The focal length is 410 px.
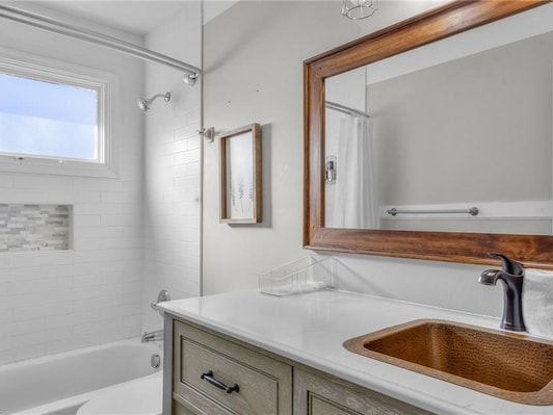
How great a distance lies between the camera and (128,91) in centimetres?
307

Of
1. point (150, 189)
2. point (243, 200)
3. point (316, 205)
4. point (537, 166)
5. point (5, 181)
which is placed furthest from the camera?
point (150, 189)

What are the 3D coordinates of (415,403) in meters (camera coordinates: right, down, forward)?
(0.24, 0.33, 0.69)

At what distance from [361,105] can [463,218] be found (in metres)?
0.59

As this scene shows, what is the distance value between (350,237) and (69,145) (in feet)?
7.20

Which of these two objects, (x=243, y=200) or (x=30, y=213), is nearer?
(x=243, y=200)

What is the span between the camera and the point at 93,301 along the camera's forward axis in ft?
9.52

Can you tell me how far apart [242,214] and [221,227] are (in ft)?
0.81

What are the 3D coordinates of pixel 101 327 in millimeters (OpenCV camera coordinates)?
(-1215, 832, 2935)

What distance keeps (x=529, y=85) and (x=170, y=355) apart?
1.39 metres

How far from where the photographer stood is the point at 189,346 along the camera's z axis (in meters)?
1.34

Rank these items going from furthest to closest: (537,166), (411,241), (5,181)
(5,181)
(411,241)
(537,166)

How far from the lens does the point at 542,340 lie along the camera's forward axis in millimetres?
946

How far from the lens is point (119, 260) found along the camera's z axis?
3.02 metres

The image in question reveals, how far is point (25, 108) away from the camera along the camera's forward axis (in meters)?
2.73

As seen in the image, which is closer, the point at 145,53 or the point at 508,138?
the point at 508,138

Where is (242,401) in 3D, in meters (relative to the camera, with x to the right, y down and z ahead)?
(-0.09, 0.52, 1.11)

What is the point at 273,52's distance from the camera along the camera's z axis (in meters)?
1.96

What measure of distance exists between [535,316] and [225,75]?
75.1 inches

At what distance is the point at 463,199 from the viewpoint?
49.0 inches

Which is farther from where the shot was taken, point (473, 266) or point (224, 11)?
point (224, 11)

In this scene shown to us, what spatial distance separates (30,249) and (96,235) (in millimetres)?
385

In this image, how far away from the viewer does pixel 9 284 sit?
2584 millimetres
